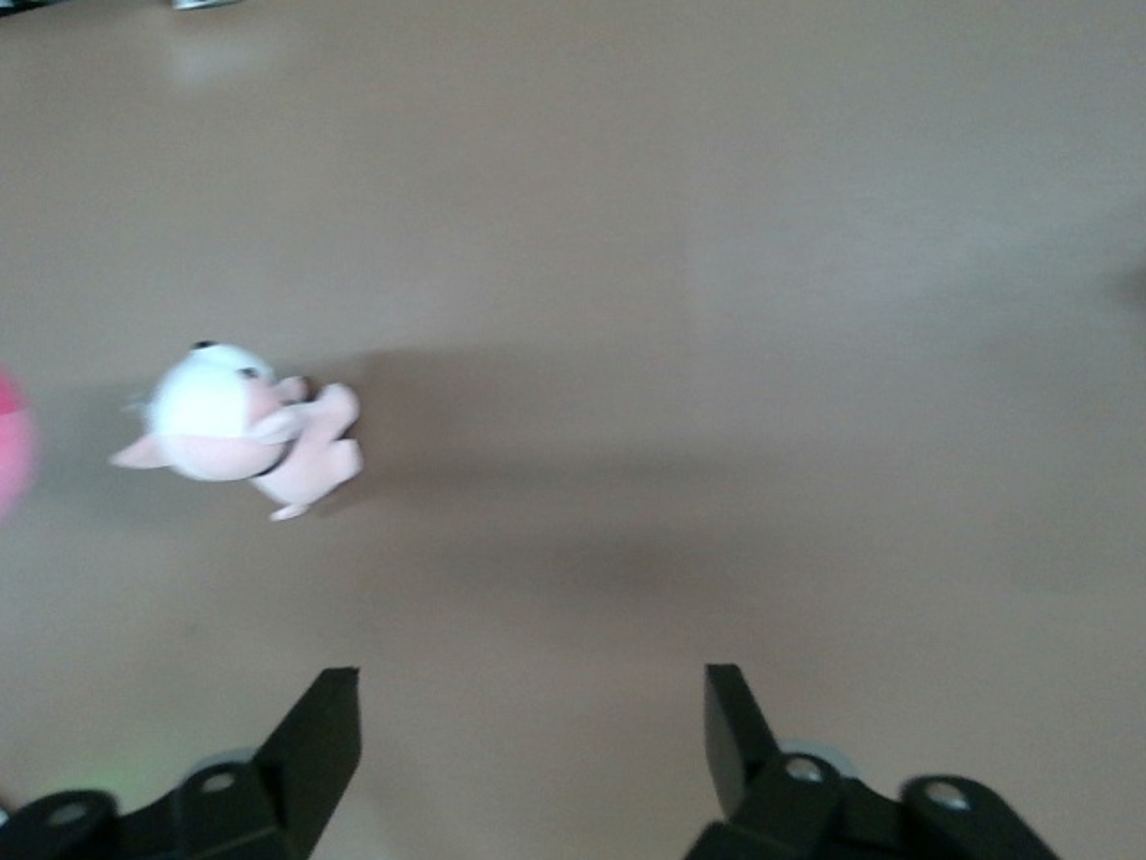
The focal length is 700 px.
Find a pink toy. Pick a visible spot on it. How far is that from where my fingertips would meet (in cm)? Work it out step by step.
Where the fingertips would meet: at (531, 685), depth ~ 16.4 cm
Pink toy: at (224, 421), depth ~ 54.0 cm
Ahead = object depth - fingertip depth = 54.0 - 16.4 = 37.6 cm
Right of the fingertips ~ -26.5 cm
Down from the fingertips ~ -6.8 cm
Distance = sqrt(ahead**2 + right**2 + down**2) = sqrt(37.6**2 + (-26.5)**2 + (-6.8)**2) = 46.5 cm
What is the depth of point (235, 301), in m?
0.709
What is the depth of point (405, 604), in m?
0.696
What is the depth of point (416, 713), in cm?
70.9
